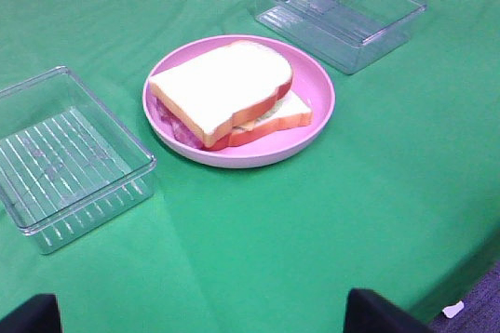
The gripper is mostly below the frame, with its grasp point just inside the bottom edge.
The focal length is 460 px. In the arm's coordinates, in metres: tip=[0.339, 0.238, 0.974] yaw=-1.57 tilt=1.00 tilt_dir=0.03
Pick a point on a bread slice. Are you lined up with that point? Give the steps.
Bread slice: pixel (225, 87)
Where the gripper would land if lowered vertically: below the image
Gap right in the image ≈ 0.023 m
Gap up in the image ≈ 0.350 m
Image right, in the arm's axes = (cos(yaw), sin(yaw)) = (cos(-1.57), sin(-1.57)) = (0.001, -1.000)
Image up, in the arm's axes = (-sin(yaw), cos(yaw)) = (1.000, 0.001)
Move = gap right × image right + gap up × image up = 0.023 × (0.001, -1.000) + 0.350 × (1.000, 0.001) = (0.350, -0.023) m
Target = tip + move = (0.339, 0.238) + (0.350, -0.023) = (0.689, 0.215) m
Length of the move = √(0.350² + (-0.023)²) = 0.351 m
Lined up (within 0.02 m)? 0.351 ≥ 0.02, so no
